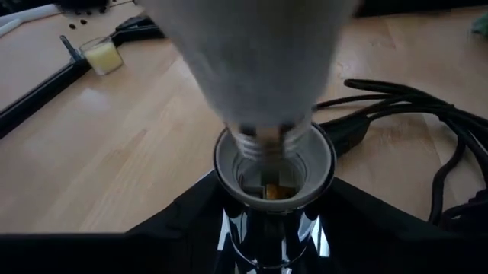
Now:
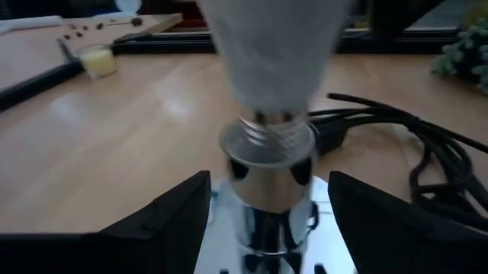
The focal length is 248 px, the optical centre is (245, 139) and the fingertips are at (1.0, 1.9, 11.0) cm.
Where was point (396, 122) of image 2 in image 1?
[426, 112]
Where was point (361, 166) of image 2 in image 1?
[383, 164]
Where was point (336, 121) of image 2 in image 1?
[355, 119]
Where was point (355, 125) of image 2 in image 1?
[378, 117]
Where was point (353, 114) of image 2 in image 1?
[375, 107]
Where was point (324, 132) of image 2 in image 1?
[340, 133]
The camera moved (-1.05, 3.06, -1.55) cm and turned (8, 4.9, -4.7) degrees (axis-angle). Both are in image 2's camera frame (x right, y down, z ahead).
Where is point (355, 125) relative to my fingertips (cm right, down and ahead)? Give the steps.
In image 1: (378, 117)
Lens distortion: small
Corrected for the turn = (378, 117) rotated by (-8, -4.9, 4.7) degrees = (352, 162)
Parallax in y = 162 - 125 = 37 px
Pixels from centre = 162 - 139 = 23 px
Depth = (focal length * move down - pixels from centre * move ahead) / parallax = (248 * 3.06 - 23 * (-1.55)) / 37 = (758.88 - (-35.65)) / 37 = 794.53 / 37 = 21.5 cm
Right of the camera = (x - centre x) * depth / focal length = (355 - 245) * 21.5 / 248 = 9.5 cm
Down from the camera = (y - centre y) * depth / focal length = (125 - 139) * 21.5 / 248 = -1.2 cm
Offset = (right, down, depth) - fingertips = (9.5, -1.2, 21.5) - (1.0, 1.9, 11.0) = (8.5, -3.1, 10.5) cm
Between the fingers? no
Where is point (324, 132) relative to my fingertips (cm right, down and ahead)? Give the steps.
In image 1: (340, 133)
Lens distortion: small
Corrected for the turn = (340, 133) rotated by (-8, -4.9, 4.7) degrees = (316, 174)
Parallax in y = 174 - 132 = 42 px
Pixels from centre = 174 - 139 = 35 px
Depth = (focal length * move down - pixels from centre * move ahead) / parallax = (248 * 3.06 - 35 * (-1.55)) / 42 = (758.88 - (-54.25)) / 42 = 813.13 / 42 = 19.4 cm
Right of the camera = (x - centre x) * depth / focal length = (324 - 245) * 19.4 / 248 = 6.2 cm
Down from the camera = (y - centre y) * depth / focal length = (132 - 139) * 19.4 / 248 = -0.5 cm
Offset = (right, down, depth) - fingertips = (6.2, -0.5, 19.4) - (1.0, 1.9, 11.0) = (5.2, -2.4, 8.4) cm
Between the fingers? no
